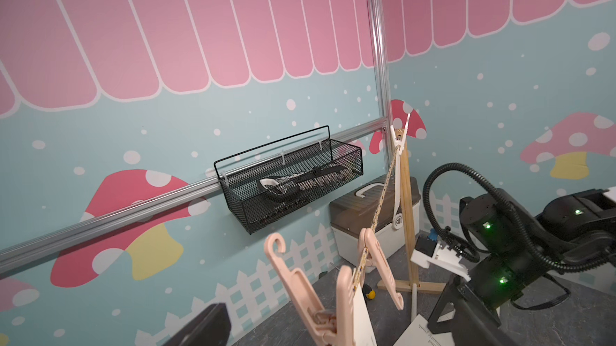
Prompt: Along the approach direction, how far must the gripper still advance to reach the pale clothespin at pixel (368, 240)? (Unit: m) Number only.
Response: 0.086

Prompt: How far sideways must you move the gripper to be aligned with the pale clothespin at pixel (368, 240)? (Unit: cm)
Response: right: 2.4

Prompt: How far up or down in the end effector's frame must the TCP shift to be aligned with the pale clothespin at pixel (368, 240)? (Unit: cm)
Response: down: 3.3

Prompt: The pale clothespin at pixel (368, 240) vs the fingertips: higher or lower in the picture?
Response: higher

